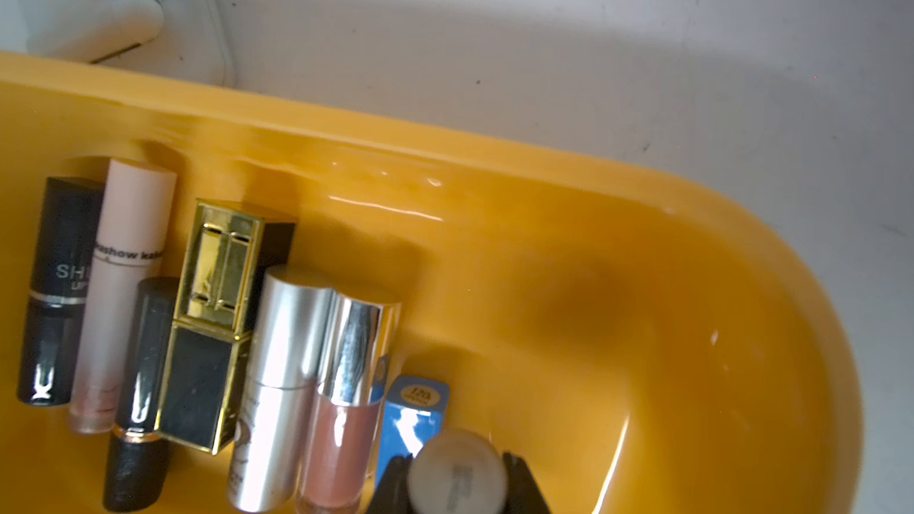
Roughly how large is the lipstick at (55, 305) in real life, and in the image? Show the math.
Actual size ≈ 7.6 cm
Opposite edges: (40, 406), (76, 177)
Size in pixels = √((76 - 40)² + (406 - 177)²) = 232 px
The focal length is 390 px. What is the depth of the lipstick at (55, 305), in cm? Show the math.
Depth = focal length × actual size / size in pixels = 390 × 7.6 / 232 = 12.8 cm
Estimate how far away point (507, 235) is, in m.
0.133
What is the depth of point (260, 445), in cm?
12.7
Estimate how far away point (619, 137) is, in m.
0.129
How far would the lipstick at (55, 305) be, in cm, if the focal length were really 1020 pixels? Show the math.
Depth = focal length × actual size / size in pixels = 1020 × 7.6 / 232 = 33.4 cm
